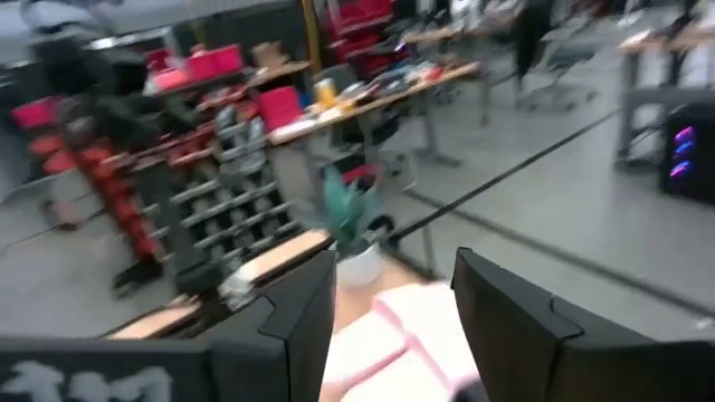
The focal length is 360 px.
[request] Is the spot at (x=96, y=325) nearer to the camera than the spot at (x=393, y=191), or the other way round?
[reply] the spot at (x=96, y=325)
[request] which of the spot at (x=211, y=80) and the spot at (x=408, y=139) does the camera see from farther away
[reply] the spot at (x=408, y=139)
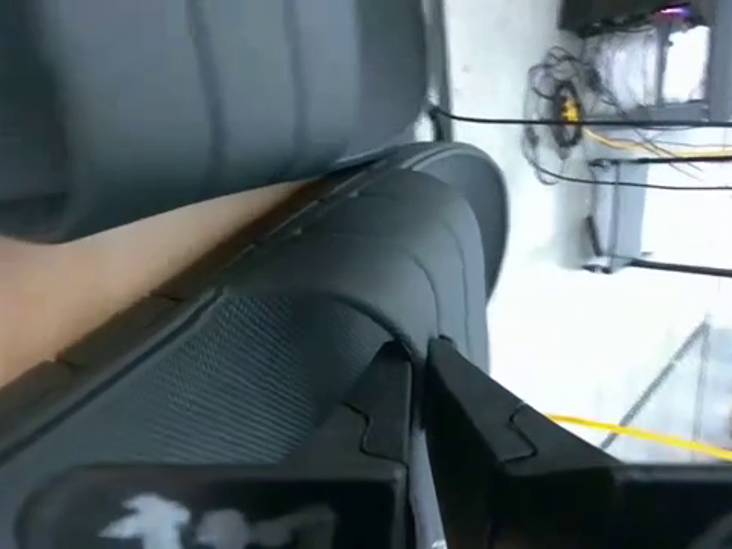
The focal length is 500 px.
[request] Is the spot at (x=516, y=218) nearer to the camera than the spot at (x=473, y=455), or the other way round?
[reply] the spot at (x=473, y=455)
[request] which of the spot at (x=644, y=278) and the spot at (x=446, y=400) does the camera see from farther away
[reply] the spot at (x=644, y=278)
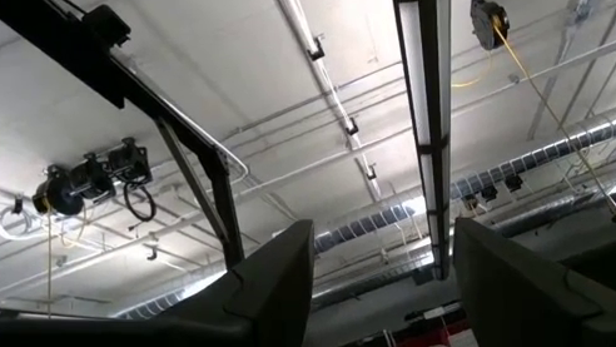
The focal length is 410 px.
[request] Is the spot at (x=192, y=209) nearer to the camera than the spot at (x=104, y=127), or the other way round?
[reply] the spot at (x=104, y=127)
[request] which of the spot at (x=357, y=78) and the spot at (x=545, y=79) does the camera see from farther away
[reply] the spot at (x=545, y=79)
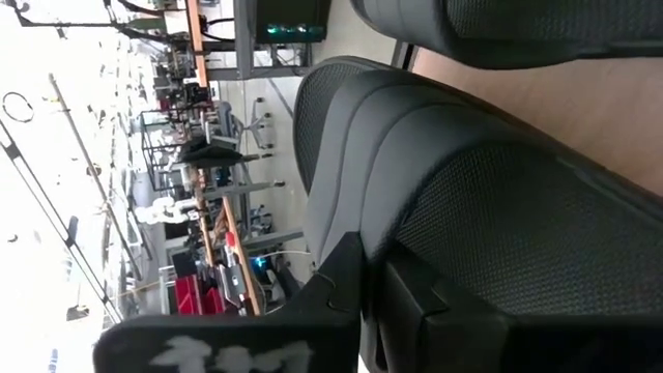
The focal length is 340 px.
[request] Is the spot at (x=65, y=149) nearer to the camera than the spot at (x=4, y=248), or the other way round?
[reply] the spot at (x=4, y=248)
